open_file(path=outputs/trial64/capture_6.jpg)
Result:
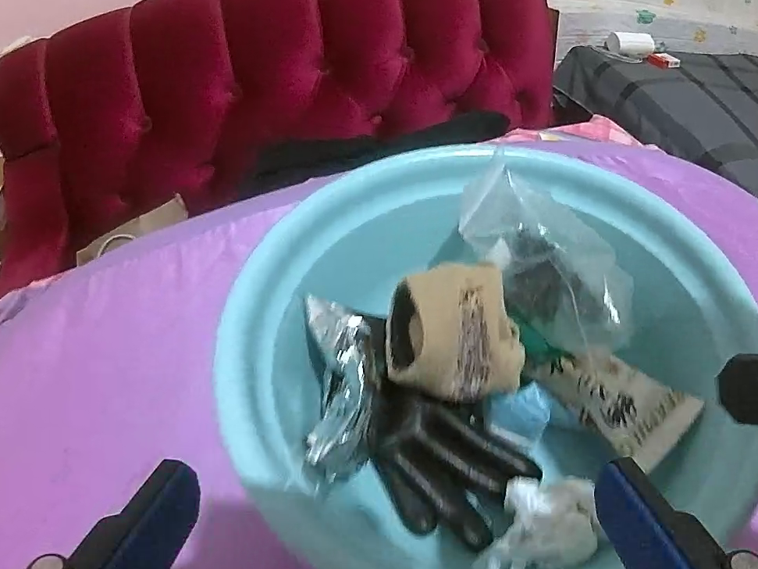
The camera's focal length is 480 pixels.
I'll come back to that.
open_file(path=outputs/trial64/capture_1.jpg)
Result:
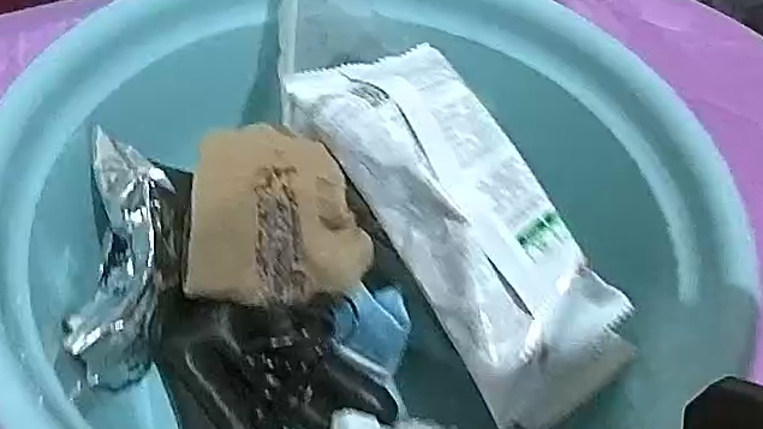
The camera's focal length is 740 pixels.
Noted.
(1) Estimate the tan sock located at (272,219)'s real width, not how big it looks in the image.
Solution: roughly 58 millimetres
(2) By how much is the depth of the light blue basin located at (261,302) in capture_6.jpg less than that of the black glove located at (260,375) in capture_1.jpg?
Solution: 34 millimetres
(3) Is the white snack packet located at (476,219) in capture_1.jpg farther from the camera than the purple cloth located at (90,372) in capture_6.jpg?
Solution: no
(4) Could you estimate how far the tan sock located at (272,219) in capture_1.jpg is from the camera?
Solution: roughly 245 millimetres
